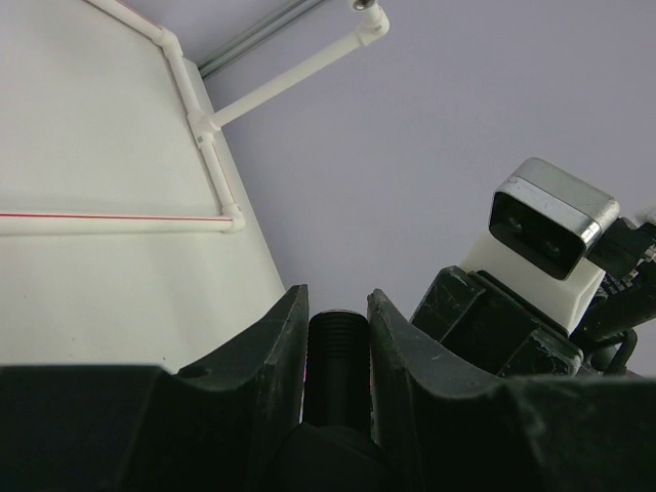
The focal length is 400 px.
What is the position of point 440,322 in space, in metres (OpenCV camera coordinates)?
(0.050, 0.035, 0.187)

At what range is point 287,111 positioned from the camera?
2.857 ft

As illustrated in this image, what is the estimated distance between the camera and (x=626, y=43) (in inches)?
26.28

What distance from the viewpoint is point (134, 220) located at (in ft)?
1.628

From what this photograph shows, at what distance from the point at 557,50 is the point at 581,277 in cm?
70.3

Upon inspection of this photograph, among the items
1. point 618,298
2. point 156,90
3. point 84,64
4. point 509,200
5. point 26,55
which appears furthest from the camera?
point 156,90

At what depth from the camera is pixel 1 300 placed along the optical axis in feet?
1.139

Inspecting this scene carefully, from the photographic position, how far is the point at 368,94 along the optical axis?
0.812 meters

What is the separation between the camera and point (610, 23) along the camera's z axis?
67.4cm

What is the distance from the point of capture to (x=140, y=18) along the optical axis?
27.16 inches

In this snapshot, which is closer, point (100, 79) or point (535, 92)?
point (100, 79)

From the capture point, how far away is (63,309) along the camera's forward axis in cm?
39.3

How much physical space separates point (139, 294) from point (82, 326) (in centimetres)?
8.8

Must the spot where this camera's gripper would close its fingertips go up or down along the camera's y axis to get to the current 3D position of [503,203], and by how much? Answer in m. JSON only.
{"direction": "up", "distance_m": 0.037}

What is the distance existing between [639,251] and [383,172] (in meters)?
0.676

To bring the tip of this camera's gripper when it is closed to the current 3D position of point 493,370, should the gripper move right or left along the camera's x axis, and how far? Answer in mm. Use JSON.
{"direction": "right", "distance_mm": 74}

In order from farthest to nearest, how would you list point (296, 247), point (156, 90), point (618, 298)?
1. point (296, 247)
2. point (156, 90)
3. point (618, 298)

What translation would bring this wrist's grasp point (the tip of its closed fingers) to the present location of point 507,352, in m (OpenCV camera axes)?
(0.079, 0.029, 0.033)

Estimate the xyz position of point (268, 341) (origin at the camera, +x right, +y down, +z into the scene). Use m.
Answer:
(-0.015, 0.022, 0.092)

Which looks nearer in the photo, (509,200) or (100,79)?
(509,200)

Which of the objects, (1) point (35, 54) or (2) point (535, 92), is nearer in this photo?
(1) point (35, 54)

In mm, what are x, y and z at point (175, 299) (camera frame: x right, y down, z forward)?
(-213, 72, 539)

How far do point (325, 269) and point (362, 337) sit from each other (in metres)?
0.728

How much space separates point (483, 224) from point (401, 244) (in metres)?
0.159

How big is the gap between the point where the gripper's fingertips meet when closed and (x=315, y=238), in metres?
0.714

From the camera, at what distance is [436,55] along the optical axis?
0.768 m

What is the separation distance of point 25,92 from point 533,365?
568 mm
